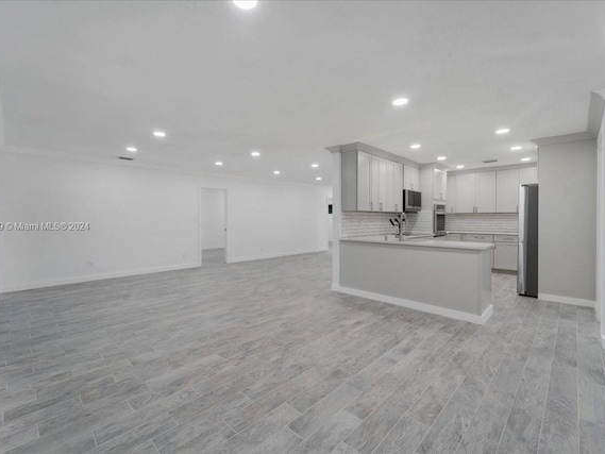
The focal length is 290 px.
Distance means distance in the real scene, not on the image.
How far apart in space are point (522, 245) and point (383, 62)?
4.39m

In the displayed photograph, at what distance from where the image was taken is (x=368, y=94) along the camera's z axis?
9.79 ft

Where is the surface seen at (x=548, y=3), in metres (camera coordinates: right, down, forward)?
(1.44, -1.31, 1.75)

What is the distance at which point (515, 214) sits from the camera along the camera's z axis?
7.24m

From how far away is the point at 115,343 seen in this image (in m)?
3.06

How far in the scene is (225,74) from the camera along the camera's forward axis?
2.58m

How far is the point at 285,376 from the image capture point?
2.45 metres

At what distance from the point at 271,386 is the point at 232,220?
6.93 m

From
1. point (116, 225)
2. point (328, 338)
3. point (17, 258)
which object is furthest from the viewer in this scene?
point (116, 225)

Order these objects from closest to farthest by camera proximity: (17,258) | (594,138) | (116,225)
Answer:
(594,138) < (17,258) < (116,225)

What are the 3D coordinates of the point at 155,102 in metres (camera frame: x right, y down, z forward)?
(-1.64, -1.38, 3.19)

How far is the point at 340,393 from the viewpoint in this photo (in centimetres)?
222

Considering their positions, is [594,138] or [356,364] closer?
[356,364]

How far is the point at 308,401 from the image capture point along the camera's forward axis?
6.99 ft

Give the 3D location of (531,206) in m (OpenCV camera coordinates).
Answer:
(3.81, -0.34, 4.98)

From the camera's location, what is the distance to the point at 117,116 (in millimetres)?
3625

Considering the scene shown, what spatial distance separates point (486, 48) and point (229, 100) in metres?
2.36

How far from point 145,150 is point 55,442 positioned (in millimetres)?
4960

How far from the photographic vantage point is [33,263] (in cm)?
538

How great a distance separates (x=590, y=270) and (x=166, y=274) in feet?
25.8

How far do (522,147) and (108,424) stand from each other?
6.71m
